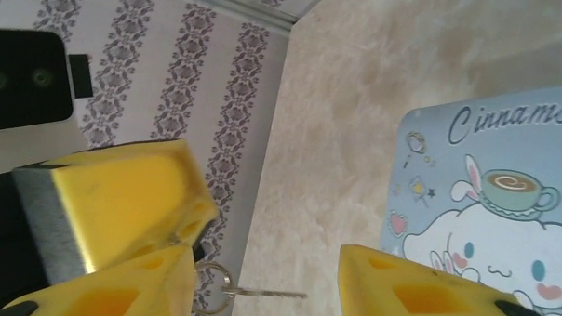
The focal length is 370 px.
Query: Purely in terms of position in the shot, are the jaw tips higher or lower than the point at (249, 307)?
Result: higher
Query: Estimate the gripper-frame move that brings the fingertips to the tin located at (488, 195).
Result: right: 11.3 centimetres, then down: 4.0 centimetres, then forward: 8.0 centimetres
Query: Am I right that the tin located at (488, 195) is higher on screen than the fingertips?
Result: yes
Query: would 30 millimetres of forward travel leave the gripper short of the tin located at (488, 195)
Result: yes
